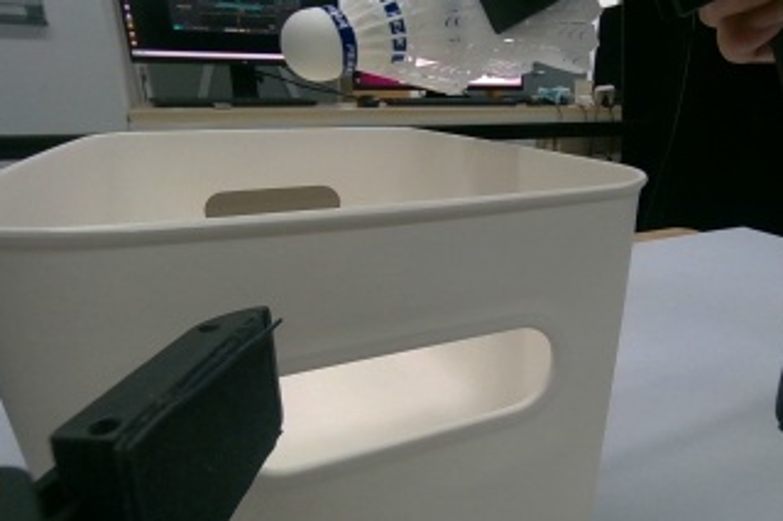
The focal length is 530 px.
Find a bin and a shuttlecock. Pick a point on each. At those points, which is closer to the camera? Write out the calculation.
Bin: at (426, 245), depth ≈ 12.3 cm
Shuttlecock: at (426, 42), depth ≈ 21.9 cm
Depths: 12.3 < 21.9
Answer: bin
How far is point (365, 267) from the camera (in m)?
0.118
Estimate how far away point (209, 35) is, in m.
1.525
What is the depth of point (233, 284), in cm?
10.7
